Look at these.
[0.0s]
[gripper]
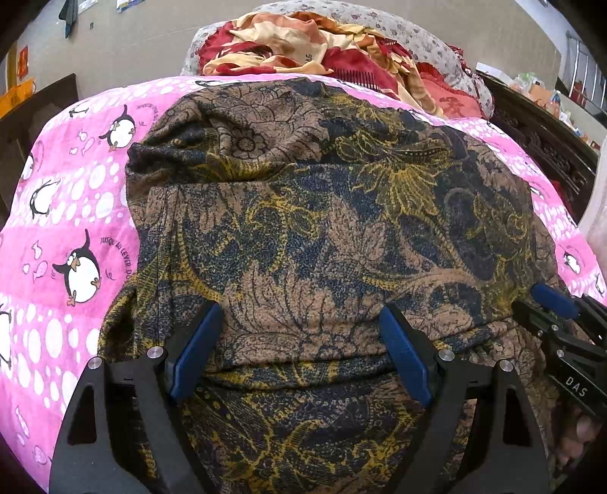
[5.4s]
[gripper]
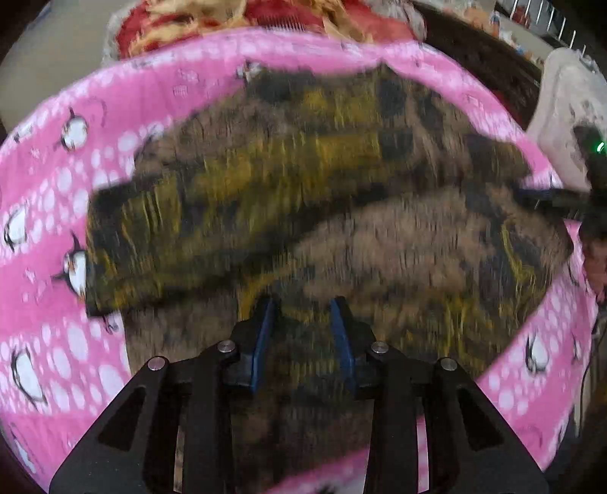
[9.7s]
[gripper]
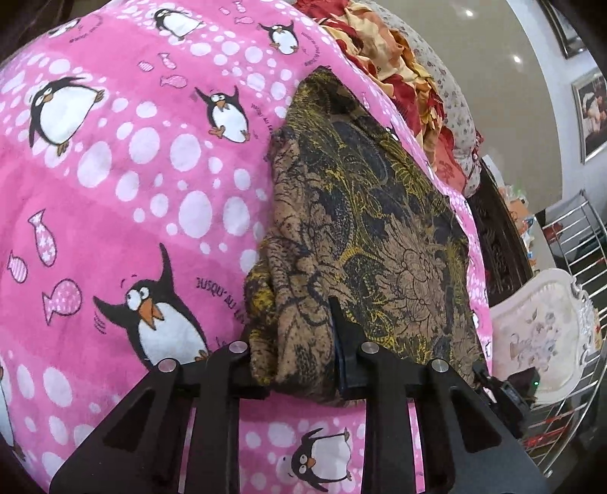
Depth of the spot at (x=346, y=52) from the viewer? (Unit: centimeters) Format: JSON {"estimate_cm": 29.7}
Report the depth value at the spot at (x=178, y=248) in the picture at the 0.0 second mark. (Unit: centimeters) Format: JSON {"estimate_cm": 11.5}
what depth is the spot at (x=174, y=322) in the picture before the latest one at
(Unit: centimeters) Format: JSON {"estimate_cm": 10.3}
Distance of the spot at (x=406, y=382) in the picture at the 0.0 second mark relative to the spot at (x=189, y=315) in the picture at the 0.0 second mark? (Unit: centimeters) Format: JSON {"estimate_cm": 10.1}
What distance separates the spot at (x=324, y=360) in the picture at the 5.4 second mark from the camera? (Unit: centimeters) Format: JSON {"estimate_cm": 10.4}
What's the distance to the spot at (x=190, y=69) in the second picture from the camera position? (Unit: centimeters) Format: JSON {"estimate_cm": 15.1}
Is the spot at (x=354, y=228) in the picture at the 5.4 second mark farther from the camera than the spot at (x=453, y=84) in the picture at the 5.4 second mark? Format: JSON {"estimate": false}
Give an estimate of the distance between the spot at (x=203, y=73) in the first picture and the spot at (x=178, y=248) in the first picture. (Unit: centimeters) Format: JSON {"estimate_cm": 37.2}
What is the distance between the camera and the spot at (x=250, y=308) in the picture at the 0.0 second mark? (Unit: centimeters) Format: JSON {"estimate_cm": 10.9}
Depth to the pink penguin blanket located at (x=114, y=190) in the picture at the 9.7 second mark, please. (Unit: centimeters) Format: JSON {"estimate_cm": 7.7}
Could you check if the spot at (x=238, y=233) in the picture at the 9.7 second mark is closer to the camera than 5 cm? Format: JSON {"estimate": false}
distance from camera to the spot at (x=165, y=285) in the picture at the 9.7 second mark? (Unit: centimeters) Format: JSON {"estimate_cm": 8.4}
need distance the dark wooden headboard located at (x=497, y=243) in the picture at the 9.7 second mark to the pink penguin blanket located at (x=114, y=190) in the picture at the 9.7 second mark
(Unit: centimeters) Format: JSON {"estimate_cm": 149.3}
